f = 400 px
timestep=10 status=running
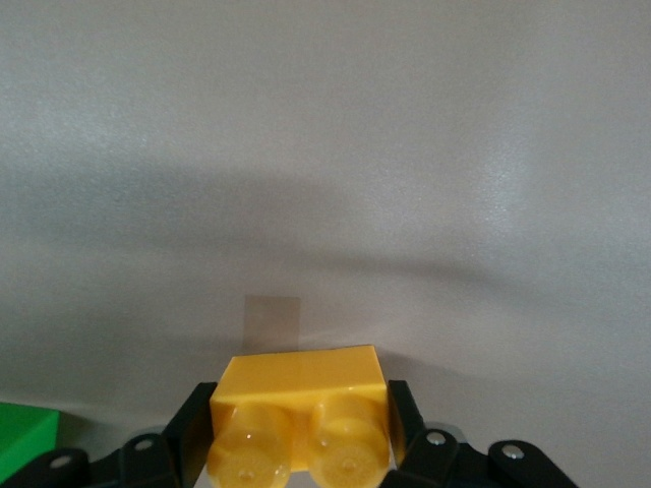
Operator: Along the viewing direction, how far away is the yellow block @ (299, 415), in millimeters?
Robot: 147 mm
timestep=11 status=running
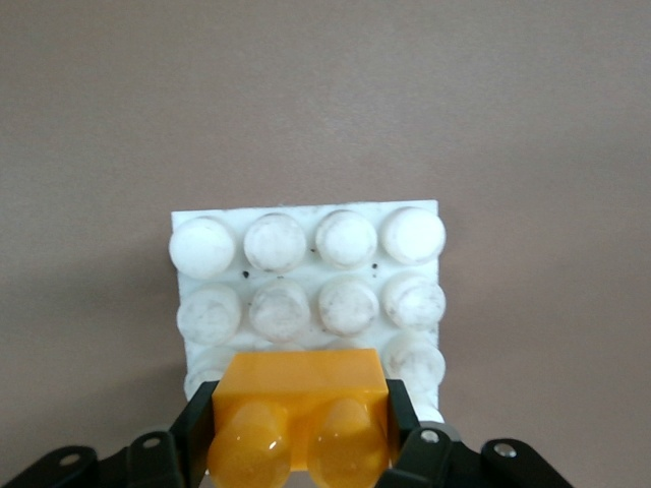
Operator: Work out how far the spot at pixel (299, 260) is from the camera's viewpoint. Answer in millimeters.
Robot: 179 mm
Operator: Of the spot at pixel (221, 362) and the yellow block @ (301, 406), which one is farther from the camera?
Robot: the spot at pixel (221, 362)
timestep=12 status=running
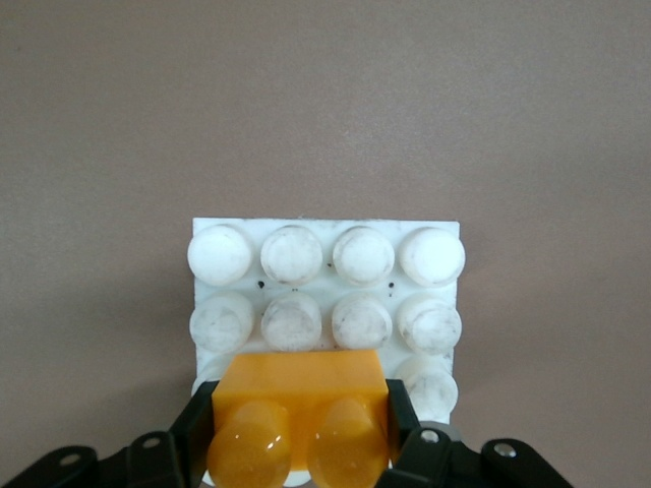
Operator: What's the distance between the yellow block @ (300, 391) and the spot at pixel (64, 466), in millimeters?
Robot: 68 mm
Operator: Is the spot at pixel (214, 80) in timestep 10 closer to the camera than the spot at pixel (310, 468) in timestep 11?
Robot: no
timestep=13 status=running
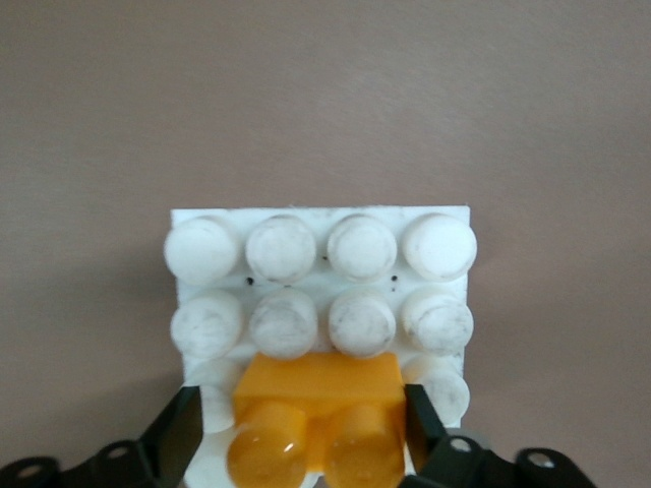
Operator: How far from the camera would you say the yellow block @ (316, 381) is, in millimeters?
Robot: 140 mm
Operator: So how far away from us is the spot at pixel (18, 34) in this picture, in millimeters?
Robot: 157 mm
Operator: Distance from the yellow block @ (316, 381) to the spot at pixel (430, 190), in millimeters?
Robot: 92 mm
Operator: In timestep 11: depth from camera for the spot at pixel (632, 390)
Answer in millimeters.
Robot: 225 mm
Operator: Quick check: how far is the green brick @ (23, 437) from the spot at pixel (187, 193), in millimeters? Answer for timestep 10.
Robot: 123 mm
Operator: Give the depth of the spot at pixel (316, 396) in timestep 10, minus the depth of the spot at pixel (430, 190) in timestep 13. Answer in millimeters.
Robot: -22 mm
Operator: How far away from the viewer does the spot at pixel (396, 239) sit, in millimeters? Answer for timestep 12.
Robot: 181 mm
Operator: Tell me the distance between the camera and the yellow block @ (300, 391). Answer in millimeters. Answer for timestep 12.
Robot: 136 mm
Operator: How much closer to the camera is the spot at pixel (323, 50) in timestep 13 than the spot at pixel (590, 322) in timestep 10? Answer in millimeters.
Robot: 25 mm
